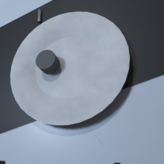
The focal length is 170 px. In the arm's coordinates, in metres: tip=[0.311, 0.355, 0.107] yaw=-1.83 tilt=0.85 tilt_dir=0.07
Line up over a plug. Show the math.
Plug: at (39, 17)
Spot straight below the gripper: (97, 157)
Offset right in the picture ≈ -0.105 m
Offset up in the picture ≈ 0.276 m
Picture right, in the arm's axes = (cos(yaw), sin(yaw)) = (cos(-1.83), sin(-1.83)) = (-0.256, -0.967)
Picture up, in the arm's axes = (-sin(yaw), cos(yaw)) = (0.967, -0.256)
Move = offset right · picture right + offset up · picture up = -0.105 · (-0.256, -0.967) + 0.276 · (0.967, -0.256) = (0.294, 0.031) m
Goal = tip + move = (0.311, 0.355) + (0.294, 0.031) = (0.605, 0.386) m
Length of the move = √(0.294² + 0.031²) = 0.296 m
Lined up before the move (within 0.02 m)? 0.296 ≥ 0.02, so no
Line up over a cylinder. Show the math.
Cylinder: at (48, 62)
Spot straight below the gripper: (97, 157)
Offset right in the picture ≈ -0.071 m
Offset up in the picture ≈ 0.150 m
Picture right, in the arm's axes = (cos(yaw), sin(yaw)) = (cos(-1.83), sin(-1.83)) = (-0.256, -0.967)
Picture up, in the arm's axes = (-sin(yaw), cos(yaw)) = (0.967, -0.256)
Move = offset right · picture right + offset up · picture up = -0.071 · (-0.256, -0.967) + 0.150 · (0.967, -0.256) = (0.163, 0.030) m
Goal = tip + move = (0.311, 0.355) + (0.163, 0.030) = (0.474, 0.385) m
Length of the move = √(0.163² + 0.030²) = 0.166 m
Lined up before the move (within 0.02 m)? 0.166 ≥ 0.02, so no
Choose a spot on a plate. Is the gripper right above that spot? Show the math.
Plate: at (78, 71)
Spot straight below the gripper: (97, 157)
Offset right in the picture ≈ -0.023 m
Offset up in the picture ≈ 0.136 m
Picture right, in the arm's axes = (cos(yaw), sin(yaw)) = (cos(-1.83), sin(-1.83)) = (-0.256, -0.967)
Picture up, in the arm's axes = (-sin(yaw), cos(yaw)) = (0.967, -0.256)
Move = offset right · picture right + offset up · picture up = -0.023 · (-0.256, -0.967) + 0.136 · (0.967, -0.256) = (0.137, -0.013) m
Goal = tip + move = (0.311, 0.355) + (0.137, -0.013) = (0.448, 0.342) m
Length of the move = √(0.137² + (-0.013)²) = 0.138 m
Lined up (within 0.02 m)? 0.138 ≥ 0.02, so no
